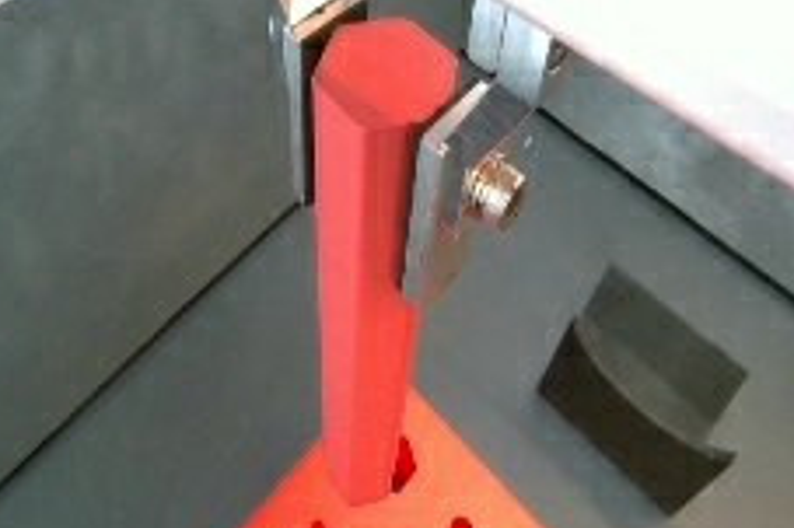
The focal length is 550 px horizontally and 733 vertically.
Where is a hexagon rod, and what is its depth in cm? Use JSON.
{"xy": [369, 267], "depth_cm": 14.2}
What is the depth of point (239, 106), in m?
0.474
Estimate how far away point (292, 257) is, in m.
0.502
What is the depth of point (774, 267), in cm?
50.0
